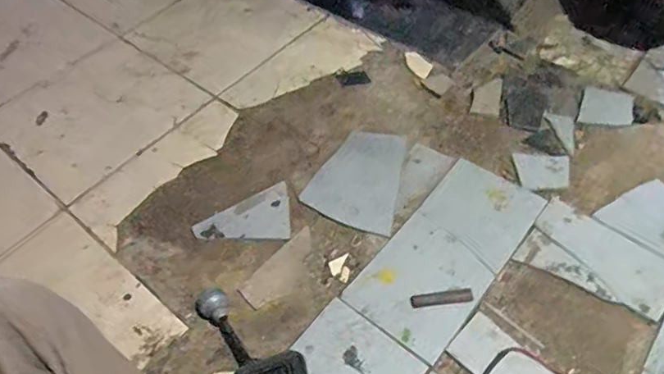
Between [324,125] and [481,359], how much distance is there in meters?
0.56

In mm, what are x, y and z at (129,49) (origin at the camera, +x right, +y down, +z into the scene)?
(-503, -340, 1259)

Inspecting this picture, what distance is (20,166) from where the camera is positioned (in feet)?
3.38

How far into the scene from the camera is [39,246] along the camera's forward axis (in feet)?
3.07

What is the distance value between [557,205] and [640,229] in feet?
0.46

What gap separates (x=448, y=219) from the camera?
2.948ft

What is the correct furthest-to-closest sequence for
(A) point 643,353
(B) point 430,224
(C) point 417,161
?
(C) point 417,161
(B) point 430,224
(A) point 643,353

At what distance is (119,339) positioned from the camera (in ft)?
2.64

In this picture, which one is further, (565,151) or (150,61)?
(150,61)

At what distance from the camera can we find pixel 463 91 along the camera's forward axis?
1.09m

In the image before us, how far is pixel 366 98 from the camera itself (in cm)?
110.1

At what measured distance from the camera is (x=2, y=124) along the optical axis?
1.08 meters

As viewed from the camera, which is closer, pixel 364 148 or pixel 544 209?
pixel 544 209

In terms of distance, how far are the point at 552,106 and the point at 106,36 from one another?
3.491 feet

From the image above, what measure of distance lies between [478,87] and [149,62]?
78.7 cm

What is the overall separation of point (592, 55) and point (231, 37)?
0.85m

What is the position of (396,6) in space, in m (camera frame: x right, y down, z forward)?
(0.163, -0.454, 1.268)

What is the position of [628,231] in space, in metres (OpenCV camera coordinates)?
(0.518, 0.078, 0.858)

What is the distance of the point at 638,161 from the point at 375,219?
20.27 inches

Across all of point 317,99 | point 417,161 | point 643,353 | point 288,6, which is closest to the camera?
point 643,353

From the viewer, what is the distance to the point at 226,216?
94.1cm

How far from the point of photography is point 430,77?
111.5 cm

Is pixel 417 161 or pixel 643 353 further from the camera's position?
pixel 417 161
